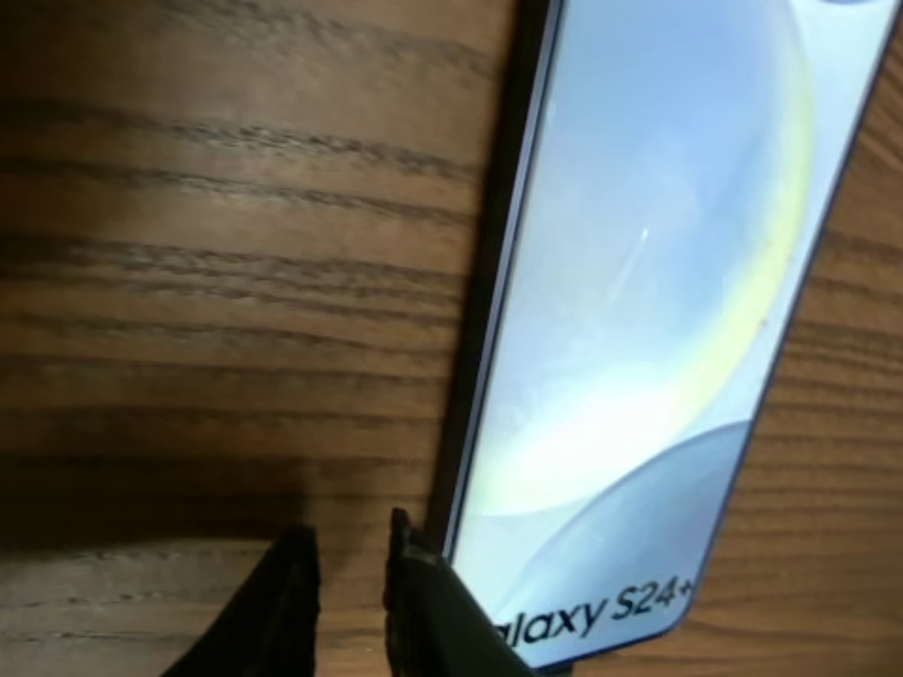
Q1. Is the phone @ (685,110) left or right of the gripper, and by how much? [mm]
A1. Looks like 52 mm to the right.

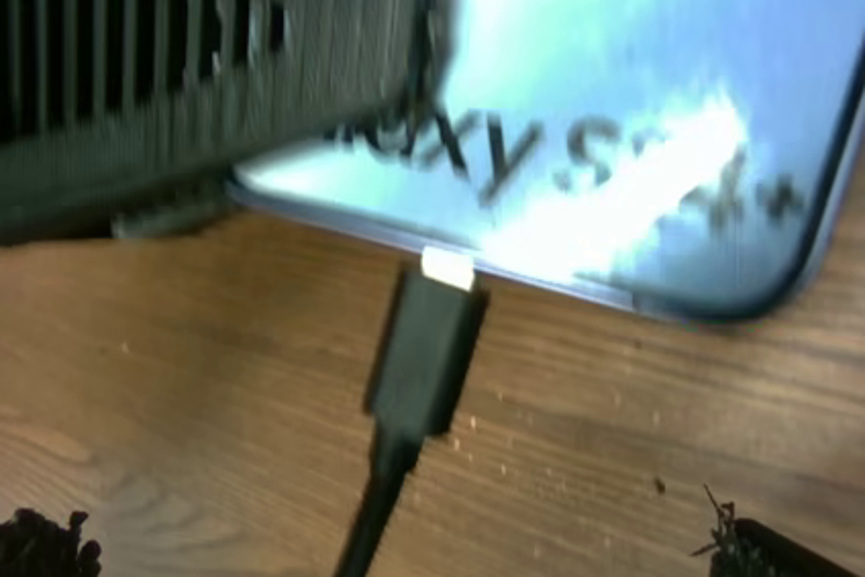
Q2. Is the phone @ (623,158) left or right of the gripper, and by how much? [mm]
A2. Looks like 25 mm to the right.

